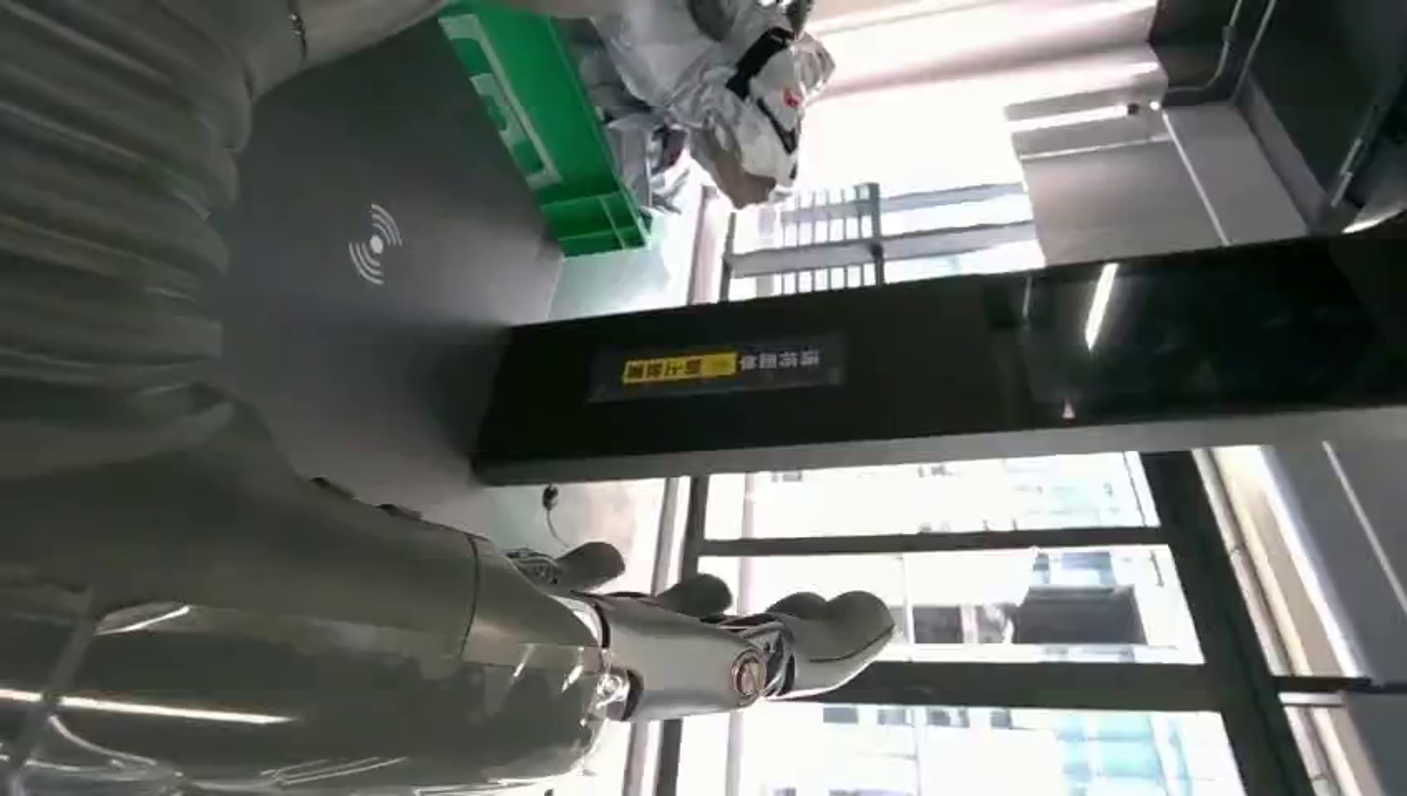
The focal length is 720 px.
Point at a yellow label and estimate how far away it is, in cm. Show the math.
Position in the image: (705, 365)
Edges: (622, 373), (738, 363)
Span in the image = sqrt((738 - 622)^2 + (373 - 363)^2) = 116 px
Actual span ≈ 9.5 cm
Depth = focal length * actual span / span in the image = 720 * 9.5 / 116 = 59.0 cm
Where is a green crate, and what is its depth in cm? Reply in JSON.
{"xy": [510, 50], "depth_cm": 63.8}
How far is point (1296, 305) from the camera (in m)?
0.474
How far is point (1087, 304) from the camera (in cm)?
51.4
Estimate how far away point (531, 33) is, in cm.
62.3
